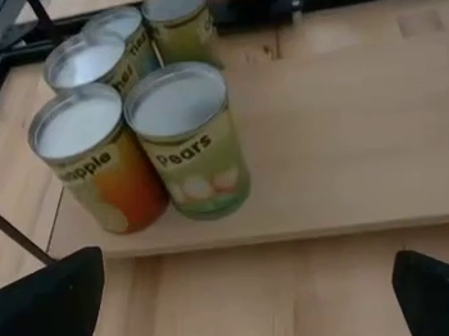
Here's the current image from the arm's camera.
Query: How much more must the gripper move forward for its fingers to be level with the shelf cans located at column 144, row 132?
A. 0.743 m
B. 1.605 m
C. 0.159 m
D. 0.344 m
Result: C
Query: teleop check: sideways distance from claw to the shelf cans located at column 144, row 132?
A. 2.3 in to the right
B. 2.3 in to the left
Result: B
